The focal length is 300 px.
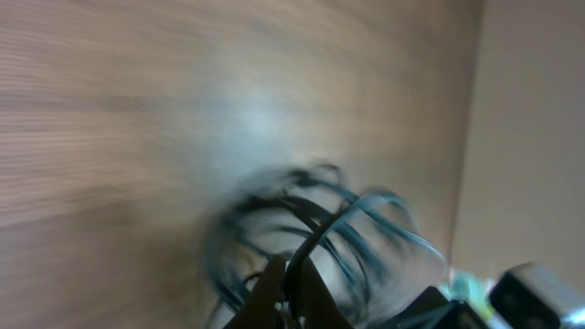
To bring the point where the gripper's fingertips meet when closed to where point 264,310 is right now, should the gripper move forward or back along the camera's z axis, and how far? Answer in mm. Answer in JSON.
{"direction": "back", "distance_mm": 35}

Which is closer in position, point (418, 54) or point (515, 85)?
point (418, 54)

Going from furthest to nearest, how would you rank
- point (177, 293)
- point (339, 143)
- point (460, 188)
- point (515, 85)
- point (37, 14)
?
point (460, 188) > point (515, 85) > point (339, 143) > point (177, 293) > point (37, 14)

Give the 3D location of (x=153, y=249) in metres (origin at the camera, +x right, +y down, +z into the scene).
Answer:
(-0.090, 0.054, 0.189)

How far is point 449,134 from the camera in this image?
25.37 inches

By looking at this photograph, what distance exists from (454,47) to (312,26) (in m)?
0.458

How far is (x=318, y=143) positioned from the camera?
301 millimetres

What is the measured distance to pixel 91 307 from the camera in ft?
0.548

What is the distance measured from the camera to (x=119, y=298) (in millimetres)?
178

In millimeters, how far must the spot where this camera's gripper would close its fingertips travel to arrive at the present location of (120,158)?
127

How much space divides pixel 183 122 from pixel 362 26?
0.241 metres

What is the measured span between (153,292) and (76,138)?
4.25 inches

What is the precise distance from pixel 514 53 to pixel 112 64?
843 mm

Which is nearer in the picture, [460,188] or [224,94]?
[224,94]

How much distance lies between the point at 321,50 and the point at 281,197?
0.477 ft

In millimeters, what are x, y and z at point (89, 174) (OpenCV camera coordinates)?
(-109, 5, 157)

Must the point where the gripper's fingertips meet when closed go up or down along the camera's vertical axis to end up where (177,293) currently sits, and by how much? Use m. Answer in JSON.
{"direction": "down", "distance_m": 0.057}

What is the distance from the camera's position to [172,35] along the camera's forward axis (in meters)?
0.179

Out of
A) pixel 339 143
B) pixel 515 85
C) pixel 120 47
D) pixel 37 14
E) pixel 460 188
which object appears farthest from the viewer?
pixel 460 188

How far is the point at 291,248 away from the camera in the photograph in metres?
0.287

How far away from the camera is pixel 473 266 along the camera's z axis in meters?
0.808

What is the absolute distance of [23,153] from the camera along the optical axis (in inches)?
5.38

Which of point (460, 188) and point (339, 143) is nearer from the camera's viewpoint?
point (339, 143)

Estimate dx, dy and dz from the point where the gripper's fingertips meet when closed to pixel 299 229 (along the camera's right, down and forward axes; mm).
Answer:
(7, 30, 197)

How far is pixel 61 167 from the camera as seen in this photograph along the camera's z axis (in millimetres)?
148

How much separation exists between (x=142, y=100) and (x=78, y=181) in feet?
0.182

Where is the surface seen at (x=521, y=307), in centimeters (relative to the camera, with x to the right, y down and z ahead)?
(15.0, 9.4, 19.3)
